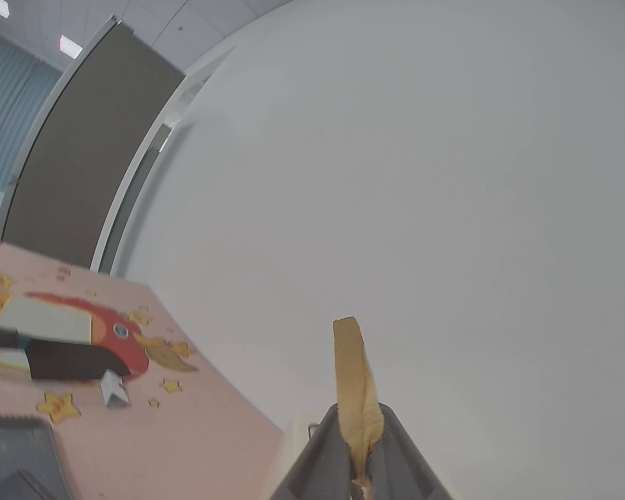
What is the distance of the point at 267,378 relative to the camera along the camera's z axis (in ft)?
1.397

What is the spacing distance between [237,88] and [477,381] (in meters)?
1.383

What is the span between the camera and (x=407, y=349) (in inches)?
11.95

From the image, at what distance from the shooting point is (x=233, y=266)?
0.592m

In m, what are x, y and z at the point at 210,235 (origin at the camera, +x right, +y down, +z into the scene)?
(-0.294, -0.043, 0.705)

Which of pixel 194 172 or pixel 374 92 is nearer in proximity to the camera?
pixel 374 92

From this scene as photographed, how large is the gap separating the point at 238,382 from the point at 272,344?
12.6 centimetres

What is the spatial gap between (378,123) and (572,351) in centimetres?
52.2

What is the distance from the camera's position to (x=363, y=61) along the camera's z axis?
0.602m

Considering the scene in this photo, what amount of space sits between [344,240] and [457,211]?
7.61 inches

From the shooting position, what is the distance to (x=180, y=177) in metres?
1.048

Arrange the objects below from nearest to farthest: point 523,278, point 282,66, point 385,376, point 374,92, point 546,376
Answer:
1. point 546,376
2. point 523,278
3. point 385,376
4. point 374,92
5. point 282,66

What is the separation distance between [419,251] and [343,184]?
0.212 m

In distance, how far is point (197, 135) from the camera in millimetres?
1137

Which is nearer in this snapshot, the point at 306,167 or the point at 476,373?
the point at 476,373

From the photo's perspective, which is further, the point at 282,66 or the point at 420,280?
the point at 282,66

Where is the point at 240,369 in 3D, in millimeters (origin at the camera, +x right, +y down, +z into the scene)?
(-156, 239, 473)

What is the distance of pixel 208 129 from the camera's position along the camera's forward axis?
1068 mm

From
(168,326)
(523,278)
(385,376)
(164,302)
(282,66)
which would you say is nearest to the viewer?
(523,278)

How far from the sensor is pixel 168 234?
3.003ft

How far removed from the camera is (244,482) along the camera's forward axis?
0.763ft

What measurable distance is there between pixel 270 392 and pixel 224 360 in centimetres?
15.3

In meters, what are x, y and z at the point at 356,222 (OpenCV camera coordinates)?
(0.076, -0.050, 0.429)
